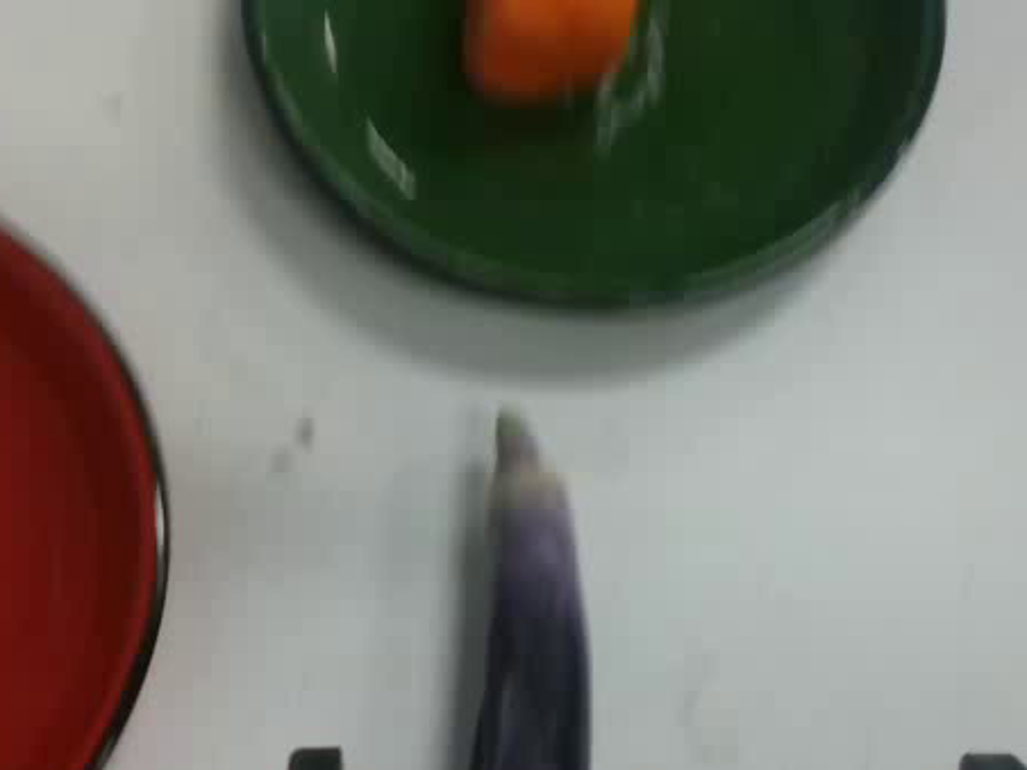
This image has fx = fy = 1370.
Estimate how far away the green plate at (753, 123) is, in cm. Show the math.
Physical span ≈ 18.1 cm
Edges: (301, 152), (900, 152)
Span in pixels = 900 - 301 = 599 px
Depth = focal length * physical span / span in pixels = 1370 * 18.1 / 599 = 41.4 cm
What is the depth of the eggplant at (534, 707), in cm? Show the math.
Physical span ≈ 3.0 cm
Edges: (480, 707), (590, 709)
Span in pixels = sqrt((590 - 480)^2 + (709 - 707)^2) = 110 px
Depth = focal length * physical span / span in pixels = 1370 * 3.0 / 110 = 37.4 cm
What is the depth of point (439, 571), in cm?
40.2
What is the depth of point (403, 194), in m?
0.423
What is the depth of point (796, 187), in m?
0.429
